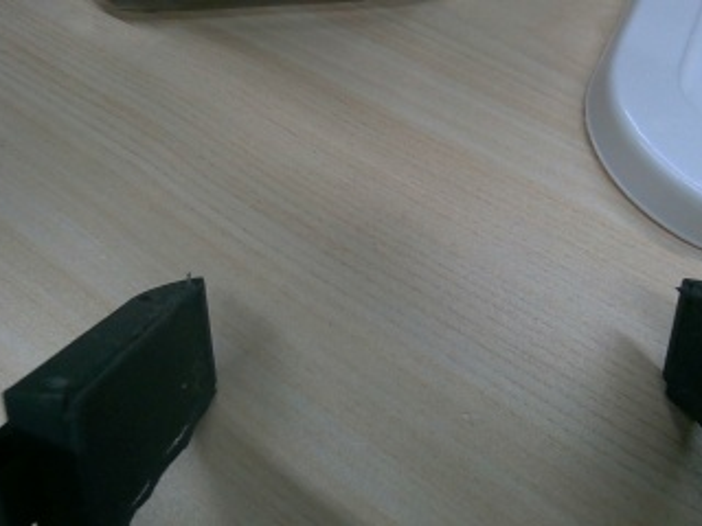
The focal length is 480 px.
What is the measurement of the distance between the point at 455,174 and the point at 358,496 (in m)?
0.08

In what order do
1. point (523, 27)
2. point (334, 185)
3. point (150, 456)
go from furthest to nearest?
point (523, 27) > point (334, 185) > point (150, 456)

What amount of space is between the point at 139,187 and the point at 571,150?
4.41 inches

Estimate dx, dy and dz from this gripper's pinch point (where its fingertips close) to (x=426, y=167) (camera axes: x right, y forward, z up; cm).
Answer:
(0.1, 1.1, 3.3)

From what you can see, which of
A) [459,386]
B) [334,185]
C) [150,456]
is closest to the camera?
[150,456]

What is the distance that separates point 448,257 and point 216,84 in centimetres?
8.5

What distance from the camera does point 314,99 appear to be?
0.443 feet

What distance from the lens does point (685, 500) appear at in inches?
3.25

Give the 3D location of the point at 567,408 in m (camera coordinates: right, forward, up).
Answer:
(0.043, 0.092, -0.029)

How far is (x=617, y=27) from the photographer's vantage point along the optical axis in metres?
0.13

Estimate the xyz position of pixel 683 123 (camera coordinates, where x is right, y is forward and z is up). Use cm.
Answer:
(7.8, 10.5, 3.3)

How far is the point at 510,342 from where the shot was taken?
0.10m

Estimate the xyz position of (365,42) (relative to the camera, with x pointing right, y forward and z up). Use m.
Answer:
(0.005, 0.145, 0.067)

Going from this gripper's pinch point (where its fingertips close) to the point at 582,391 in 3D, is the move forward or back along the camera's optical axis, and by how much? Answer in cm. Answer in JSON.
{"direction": "back", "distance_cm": 1.8}

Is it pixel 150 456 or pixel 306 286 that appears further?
pixel 306 286

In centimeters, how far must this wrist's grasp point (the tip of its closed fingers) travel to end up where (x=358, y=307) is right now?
1.8

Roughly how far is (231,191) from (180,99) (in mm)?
37

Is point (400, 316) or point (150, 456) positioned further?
point (400, 316)

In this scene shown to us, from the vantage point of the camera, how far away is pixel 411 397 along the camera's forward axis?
3.77 inches

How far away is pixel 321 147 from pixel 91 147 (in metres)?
0.06

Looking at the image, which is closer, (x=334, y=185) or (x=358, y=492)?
(x=358, y=492)

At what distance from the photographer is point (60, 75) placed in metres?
0.15

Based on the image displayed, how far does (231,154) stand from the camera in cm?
12.8

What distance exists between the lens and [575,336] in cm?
9.8

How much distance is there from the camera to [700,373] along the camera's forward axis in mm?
72

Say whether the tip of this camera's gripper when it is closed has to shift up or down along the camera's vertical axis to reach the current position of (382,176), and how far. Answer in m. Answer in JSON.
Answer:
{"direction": "up", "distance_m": 0.031}
